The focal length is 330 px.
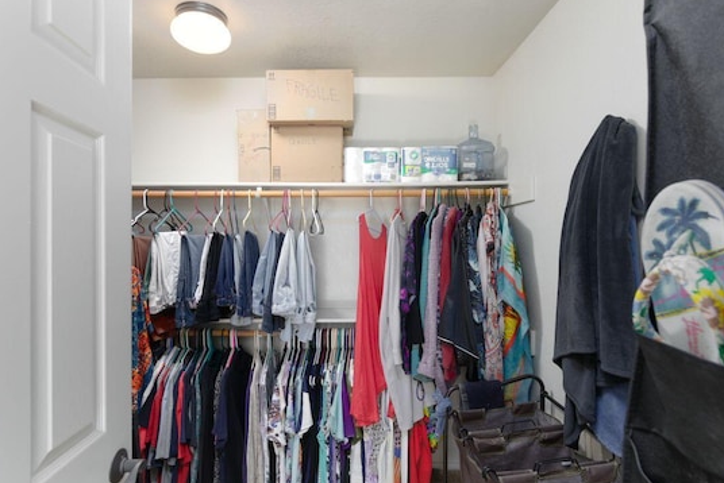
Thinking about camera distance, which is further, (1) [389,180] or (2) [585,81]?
(1) [389,180]

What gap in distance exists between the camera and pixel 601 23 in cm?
121

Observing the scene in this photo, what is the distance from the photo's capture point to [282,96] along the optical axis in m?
1.76

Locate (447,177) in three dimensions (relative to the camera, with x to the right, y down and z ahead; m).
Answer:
(0.46, -0.35, 1.82)

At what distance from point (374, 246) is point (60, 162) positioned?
134 cm

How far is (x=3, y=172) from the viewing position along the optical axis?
46 centimetres

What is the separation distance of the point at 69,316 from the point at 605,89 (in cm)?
165

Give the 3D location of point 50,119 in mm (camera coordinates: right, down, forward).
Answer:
(-569, -221, 559)

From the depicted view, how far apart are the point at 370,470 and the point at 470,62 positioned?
2.28 m

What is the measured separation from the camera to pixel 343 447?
163cm

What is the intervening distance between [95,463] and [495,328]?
1.47 m

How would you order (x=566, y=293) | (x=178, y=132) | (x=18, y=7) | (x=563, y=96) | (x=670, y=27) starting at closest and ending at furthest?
(x=18, y=7) → (x=670, y=27) → (x=566, y=293) → (x=563, y=96) → (x=178, y=132)

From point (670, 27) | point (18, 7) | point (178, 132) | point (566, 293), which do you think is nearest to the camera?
point (18, 7)

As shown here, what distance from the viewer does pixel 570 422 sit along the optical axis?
1075 mm

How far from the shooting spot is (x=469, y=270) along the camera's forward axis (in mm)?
1599

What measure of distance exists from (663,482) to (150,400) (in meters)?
1.85

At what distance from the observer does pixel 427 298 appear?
5.24 feet

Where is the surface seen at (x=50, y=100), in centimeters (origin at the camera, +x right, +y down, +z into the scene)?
(-56, -25, 55)

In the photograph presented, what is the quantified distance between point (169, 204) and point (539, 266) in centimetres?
195

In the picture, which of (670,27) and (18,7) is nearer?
(18,7)

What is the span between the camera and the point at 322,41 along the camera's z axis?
1680 mm

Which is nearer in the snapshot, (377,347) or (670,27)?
(670,27)

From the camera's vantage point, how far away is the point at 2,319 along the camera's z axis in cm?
45
